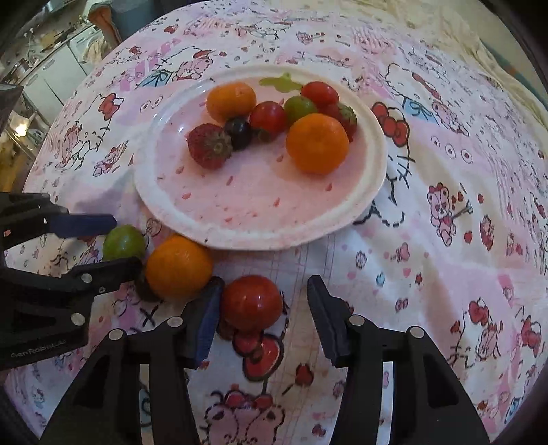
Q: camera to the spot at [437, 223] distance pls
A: The spot at [437, 223] sits about 12.6 centimeters away.
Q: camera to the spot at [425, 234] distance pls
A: The spot at [425, 234] sits about 11.8 centimeters away.
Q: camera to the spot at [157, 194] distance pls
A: The spot at [157, 194] sits about 12.8 centimeters away.
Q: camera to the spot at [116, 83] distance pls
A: The spot at [116, 83] sits about 19.1 centimeters away.
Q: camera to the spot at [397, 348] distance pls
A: The spot at [397, 348] sits about 6.0 centimeters away.
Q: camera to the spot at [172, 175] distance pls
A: The spot at [172, 175] sits about 15.1 centimeters away.
